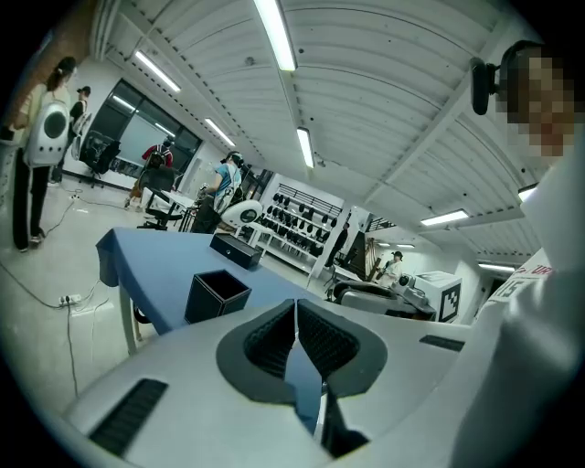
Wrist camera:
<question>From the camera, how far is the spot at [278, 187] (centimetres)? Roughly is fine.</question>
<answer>430 centimetres</answer>
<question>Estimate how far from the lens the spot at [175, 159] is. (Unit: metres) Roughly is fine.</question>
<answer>3.40 metres</answer>
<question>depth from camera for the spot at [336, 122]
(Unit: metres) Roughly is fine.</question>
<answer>1.81 metres</answer>
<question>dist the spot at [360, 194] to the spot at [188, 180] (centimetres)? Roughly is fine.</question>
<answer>571 centimetres</answer>
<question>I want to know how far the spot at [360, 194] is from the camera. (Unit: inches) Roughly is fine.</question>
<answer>151 inches</answer>
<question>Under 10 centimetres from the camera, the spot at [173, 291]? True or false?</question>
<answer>False</answer>
